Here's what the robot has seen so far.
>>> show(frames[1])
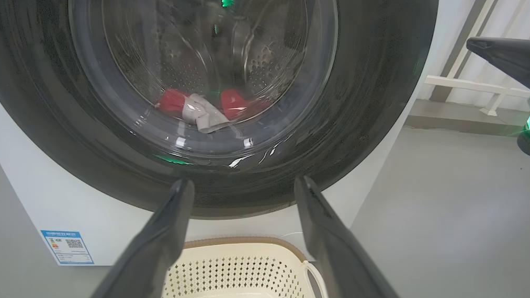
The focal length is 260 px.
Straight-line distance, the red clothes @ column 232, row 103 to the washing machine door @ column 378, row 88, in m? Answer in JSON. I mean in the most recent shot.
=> {"value_m": 0.22}
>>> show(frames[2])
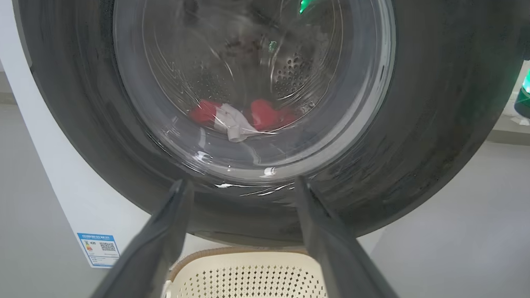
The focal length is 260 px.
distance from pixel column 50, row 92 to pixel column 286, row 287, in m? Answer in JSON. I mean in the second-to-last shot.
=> {"value_m": 0.49}
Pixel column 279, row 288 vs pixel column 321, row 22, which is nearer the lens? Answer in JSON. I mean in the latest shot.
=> {"value": "pixel column 321, row 22"}
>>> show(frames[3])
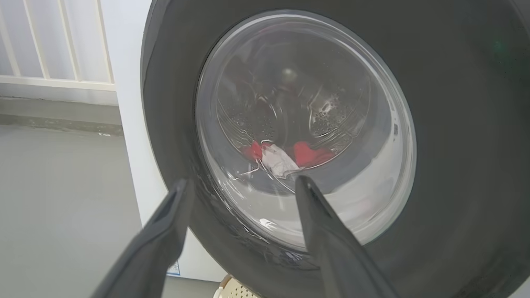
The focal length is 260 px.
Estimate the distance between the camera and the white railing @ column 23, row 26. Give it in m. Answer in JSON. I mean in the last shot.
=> {"value_m": 0.95}
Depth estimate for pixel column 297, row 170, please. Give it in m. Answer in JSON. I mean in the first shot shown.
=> {"value_m": 0.36}
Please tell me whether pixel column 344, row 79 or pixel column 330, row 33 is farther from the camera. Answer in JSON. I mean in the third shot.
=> {"value": "pixel column 344, row 79"}
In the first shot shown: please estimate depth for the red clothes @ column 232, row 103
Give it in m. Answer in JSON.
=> {"value_m": 0.41}
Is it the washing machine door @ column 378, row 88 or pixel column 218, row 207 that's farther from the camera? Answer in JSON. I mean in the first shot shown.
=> {"value": "pixel column 218, row 207"}
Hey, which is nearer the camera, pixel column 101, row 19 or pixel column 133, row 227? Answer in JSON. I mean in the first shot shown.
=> {"value": "pixel column 101, row 19"}
